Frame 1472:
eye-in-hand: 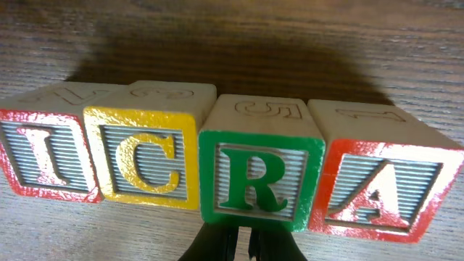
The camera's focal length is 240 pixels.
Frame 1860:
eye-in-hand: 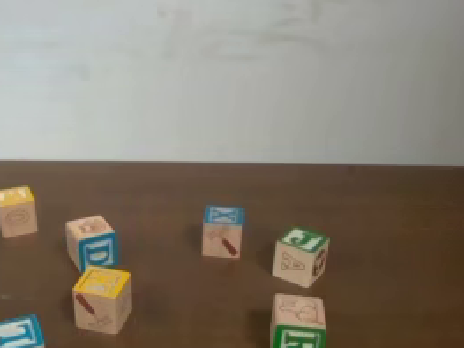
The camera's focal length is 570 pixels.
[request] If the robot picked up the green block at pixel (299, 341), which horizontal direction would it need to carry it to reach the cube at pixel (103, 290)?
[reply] left
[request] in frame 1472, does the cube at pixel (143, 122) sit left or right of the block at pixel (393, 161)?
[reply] left
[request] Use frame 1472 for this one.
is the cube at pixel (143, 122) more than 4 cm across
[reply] no
